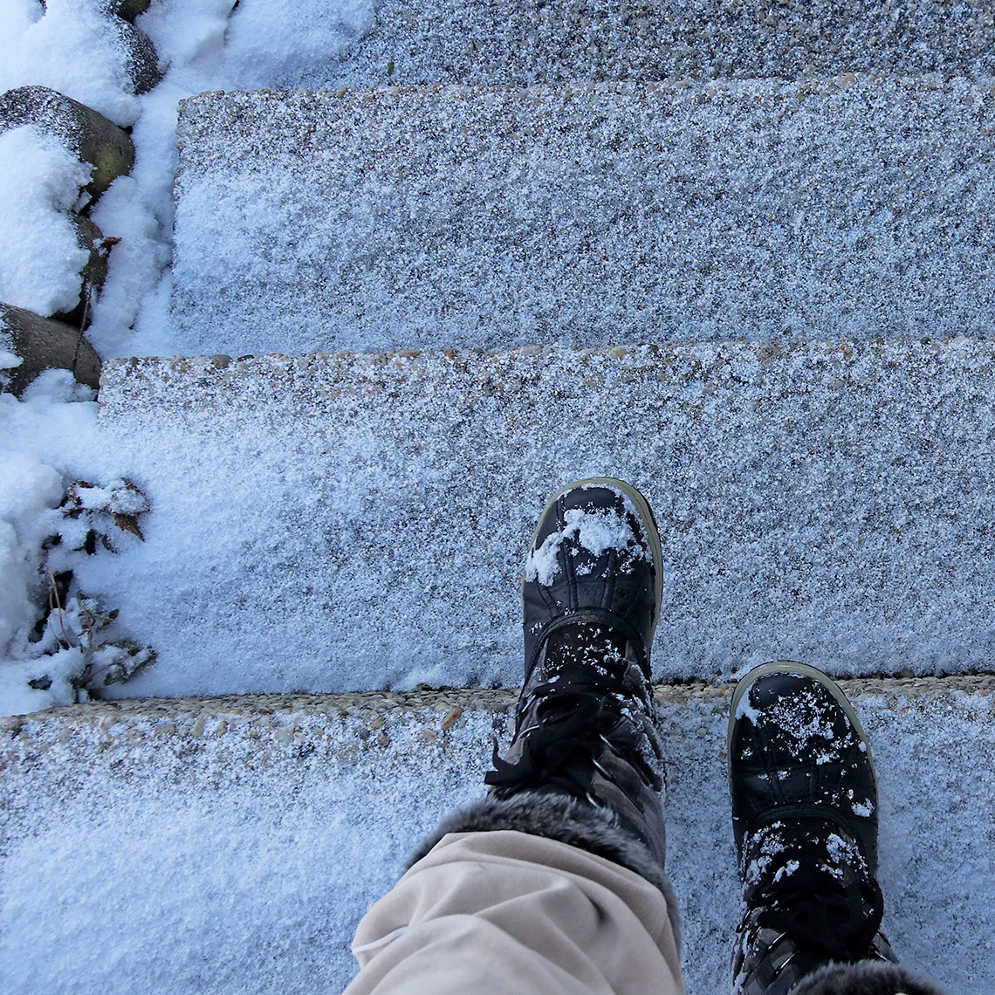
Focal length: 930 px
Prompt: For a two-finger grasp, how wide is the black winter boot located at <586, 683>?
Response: Roughly 90 millimetres.

